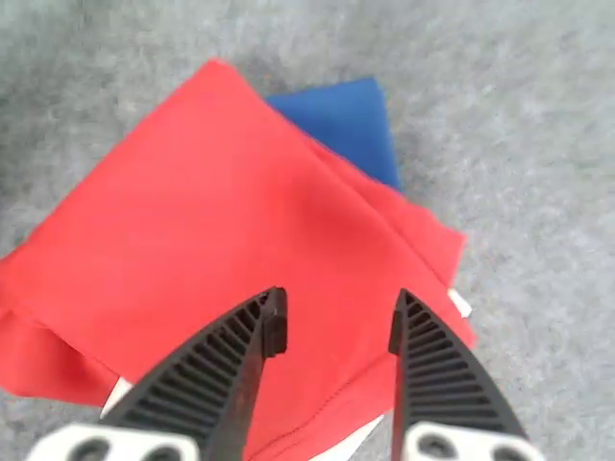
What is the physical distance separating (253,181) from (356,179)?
0.05 m

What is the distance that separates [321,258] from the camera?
19.2cm

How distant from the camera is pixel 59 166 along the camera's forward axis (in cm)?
24.2

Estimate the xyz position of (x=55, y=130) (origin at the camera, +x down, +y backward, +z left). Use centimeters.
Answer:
(-5.6, -24.2, 14.6)

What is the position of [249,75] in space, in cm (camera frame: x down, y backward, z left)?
(-9.7, -27.0, 4.2)

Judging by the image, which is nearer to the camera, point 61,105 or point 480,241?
point 61,105

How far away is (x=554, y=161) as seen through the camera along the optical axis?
1.077 feet

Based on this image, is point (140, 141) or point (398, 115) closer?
point (140, 141)

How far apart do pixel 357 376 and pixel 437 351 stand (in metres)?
0.10

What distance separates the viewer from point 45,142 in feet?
0.79

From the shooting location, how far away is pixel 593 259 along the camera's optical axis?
0.33 metres

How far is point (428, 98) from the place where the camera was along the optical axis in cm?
30.2

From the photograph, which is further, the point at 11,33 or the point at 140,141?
the point at 11,33

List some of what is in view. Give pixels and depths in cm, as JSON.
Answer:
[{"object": "blue shirt", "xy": [346, 121], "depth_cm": 26.5}, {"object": "red shirt", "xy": [222, 230], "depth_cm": 18.7}]

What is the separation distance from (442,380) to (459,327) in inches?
4.24

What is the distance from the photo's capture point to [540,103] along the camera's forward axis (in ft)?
1.07

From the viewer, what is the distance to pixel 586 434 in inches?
12.85

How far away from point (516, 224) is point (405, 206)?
155mm
